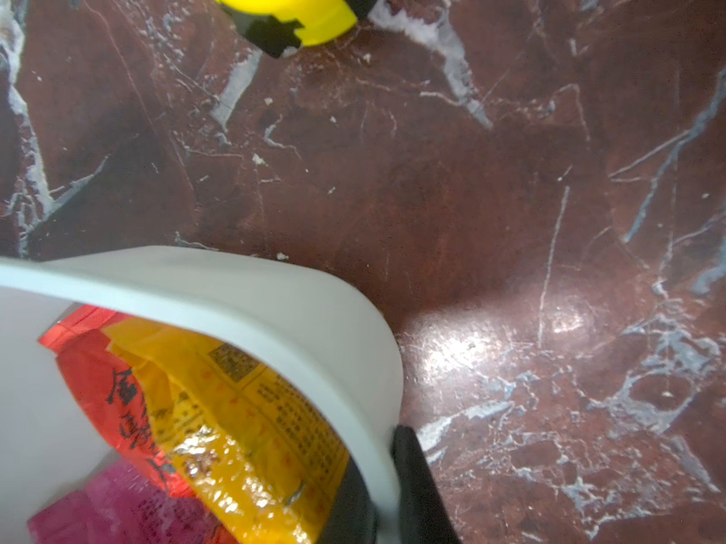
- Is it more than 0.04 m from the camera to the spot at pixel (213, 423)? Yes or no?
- yes
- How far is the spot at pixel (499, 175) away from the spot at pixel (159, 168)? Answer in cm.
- approx 15.0 cm
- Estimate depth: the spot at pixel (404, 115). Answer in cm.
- Maybe 11.4 cm.
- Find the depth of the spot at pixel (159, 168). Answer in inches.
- Estimated at 5.8 in.
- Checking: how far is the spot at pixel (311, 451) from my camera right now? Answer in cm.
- That's 9.1 cm.
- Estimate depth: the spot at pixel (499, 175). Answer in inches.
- Approximately 4.3 in.
